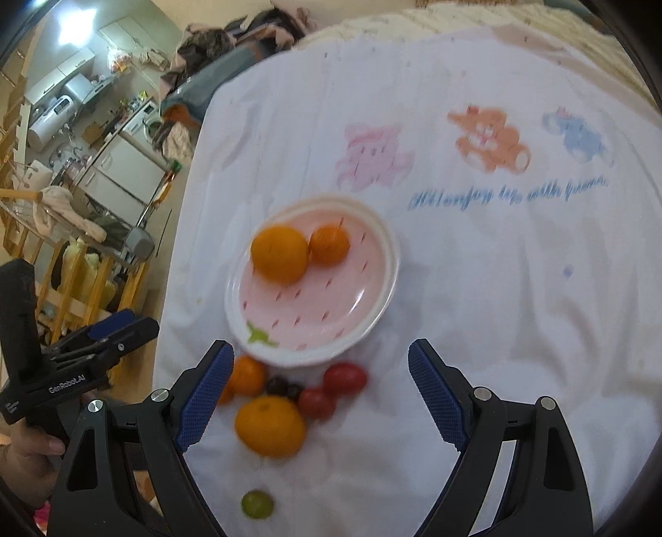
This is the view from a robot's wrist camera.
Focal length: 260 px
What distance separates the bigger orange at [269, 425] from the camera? 178 mm
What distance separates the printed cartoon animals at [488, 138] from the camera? 241 mm
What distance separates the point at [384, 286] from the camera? 224 mm
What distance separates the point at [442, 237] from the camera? 226 mm
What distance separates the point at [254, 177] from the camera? 393 mm
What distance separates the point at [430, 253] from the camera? 226 mm
